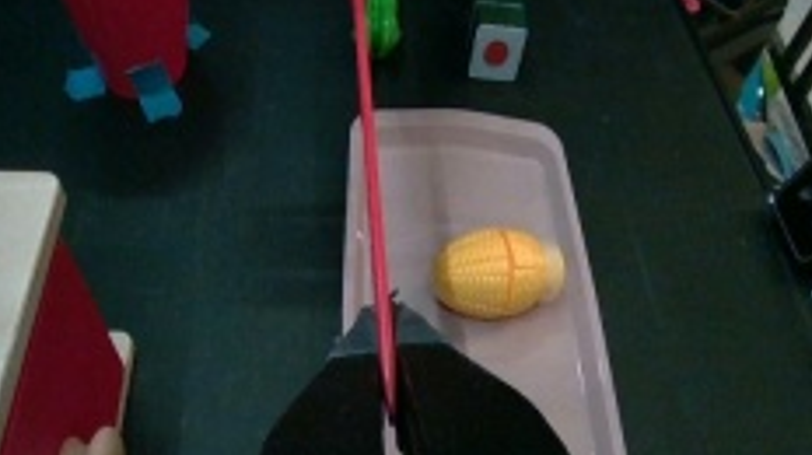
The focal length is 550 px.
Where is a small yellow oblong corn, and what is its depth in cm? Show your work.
Pixel: (502, 267)
Endpoints: (435, 274), (565, 274)
Span in the image = 565 − 435 = 130 px
True span ≈ 7.8 cm
Depth = focal length × true span ÷ span in the image = 550 × 7.8 ÷ 130 = 33.0 cm
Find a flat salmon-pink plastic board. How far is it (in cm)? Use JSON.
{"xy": [589, 358], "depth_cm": 31.6}
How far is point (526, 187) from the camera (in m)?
0.38
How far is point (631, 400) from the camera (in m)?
0.31
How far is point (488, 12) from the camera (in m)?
0.40
